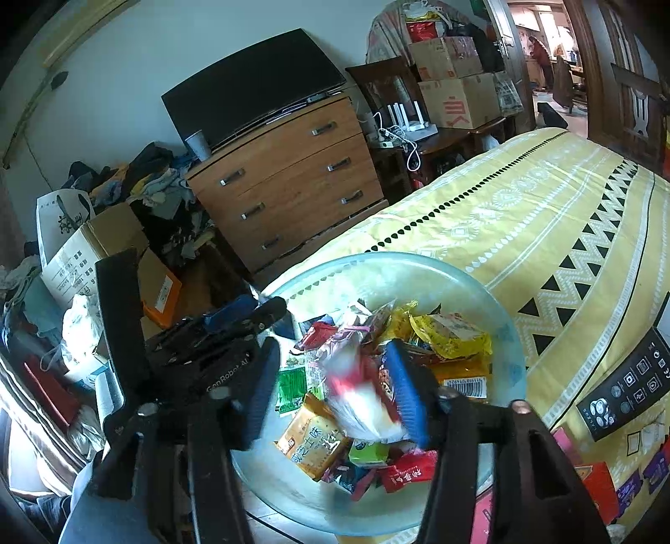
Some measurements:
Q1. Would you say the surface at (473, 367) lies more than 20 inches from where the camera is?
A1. No.

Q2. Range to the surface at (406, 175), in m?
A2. Close to 1.300 metres.

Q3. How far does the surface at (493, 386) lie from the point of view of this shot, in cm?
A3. Its depth is about 20.1 centimetres.

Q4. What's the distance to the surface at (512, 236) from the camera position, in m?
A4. It's 0.417 metres away.

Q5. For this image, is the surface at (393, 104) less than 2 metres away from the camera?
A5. Yes.

